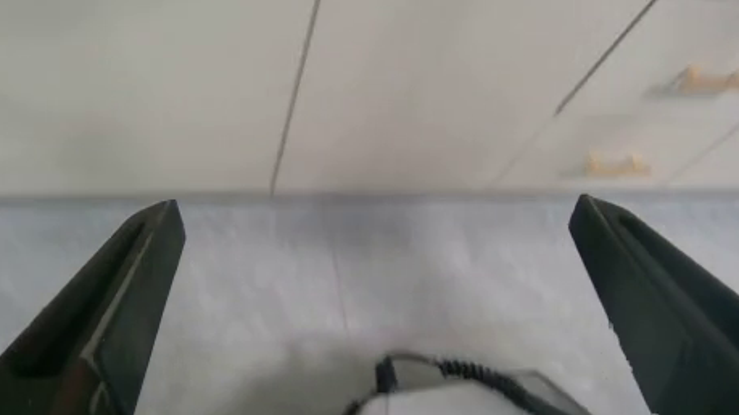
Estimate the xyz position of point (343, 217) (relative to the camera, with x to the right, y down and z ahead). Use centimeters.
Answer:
(-4.9, 2.1, 97.5)

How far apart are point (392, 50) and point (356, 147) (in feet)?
0.60

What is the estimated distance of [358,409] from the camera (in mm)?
597

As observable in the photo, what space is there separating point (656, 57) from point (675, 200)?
2.163 feet

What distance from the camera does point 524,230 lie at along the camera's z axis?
3.619ft

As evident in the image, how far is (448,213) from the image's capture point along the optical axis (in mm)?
1064

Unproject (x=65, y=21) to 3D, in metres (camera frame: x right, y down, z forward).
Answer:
(-0.294, -0.179, 0.500)

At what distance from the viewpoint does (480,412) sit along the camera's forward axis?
610 mm

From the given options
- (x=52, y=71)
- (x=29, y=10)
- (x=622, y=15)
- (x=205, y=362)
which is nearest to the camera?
(x=29, y=10)

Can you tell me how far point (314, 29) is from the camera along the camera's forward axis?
579 mm

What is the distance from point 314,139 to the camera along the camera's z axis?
0.74 metres

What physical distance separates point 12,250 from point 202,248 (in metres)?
0.28

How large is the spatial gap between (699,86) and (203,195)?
78.1cm

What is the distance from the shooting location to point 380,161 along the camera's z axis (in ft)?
2.72

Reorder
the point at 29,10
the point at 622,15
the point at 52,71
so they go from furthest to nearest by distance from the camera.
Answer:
the point at 622,15, the point at 52,71, the point at 29,10

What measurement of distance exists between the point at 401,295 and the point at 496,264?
0.722ft

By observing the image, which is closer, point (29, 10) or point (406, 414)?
point (29, 10)

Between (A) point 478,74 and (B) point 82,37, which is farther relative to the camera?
(A) point 478,74

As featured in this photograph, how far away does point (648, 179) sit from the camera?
107.9 cm

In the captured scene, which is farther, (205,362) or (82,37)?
(205,362)

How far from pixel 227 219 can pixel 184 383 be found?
0.934 feet

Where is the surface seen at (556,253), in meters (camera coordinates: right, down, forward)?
(0.382, 0.097, 1.099)

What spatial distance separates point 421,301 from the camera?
3.082 feet
